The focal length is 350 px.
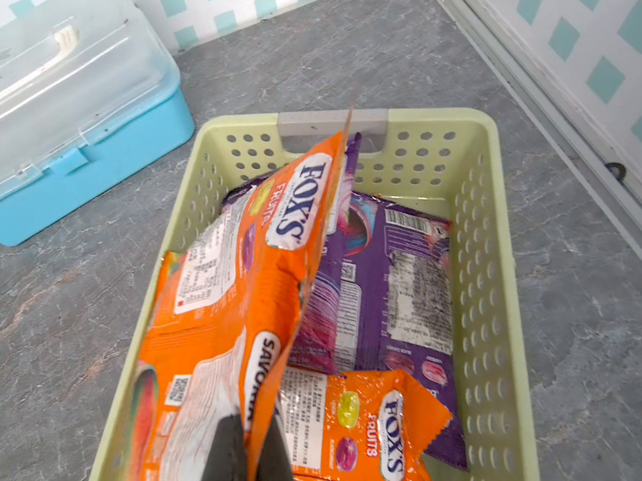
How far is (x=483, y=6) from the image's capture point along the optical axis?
505mm

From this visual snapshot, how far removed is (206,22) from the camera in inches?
19.15

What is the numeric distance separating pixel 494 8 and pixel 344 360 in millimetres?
475

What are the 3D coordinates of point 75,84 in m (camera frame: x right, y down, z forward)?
(-0.214, -0.128, 0.273)

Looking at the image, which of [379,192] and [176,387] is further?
[379,192]

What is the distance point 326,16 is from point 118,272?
0.385 meters

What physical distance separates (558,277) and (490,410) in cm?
13.3

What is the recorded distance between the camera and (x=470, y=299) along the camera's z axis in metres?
0.255

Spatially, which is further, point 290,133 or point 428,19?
point 428,19

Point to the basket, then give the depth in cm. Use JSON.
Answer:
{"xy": [481, 287], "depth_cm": 24.1}

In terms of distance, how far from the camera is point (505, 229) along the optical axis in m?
0.221

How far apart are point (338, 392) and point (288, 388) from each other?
1.06 inches

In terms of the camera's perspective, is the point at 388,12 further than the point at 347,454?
Yes

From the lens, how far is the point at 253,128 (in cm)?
27.8

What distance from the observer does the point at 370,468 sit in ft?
0.619

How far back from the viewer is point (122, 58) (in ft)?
0.926

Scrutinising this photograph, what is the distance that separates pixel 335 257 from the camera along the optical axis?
0.697ft

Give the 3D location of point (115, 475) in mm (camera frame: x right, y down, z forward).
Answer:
(-117, 126, 181)

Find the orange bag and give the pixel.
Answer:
(228, 320)
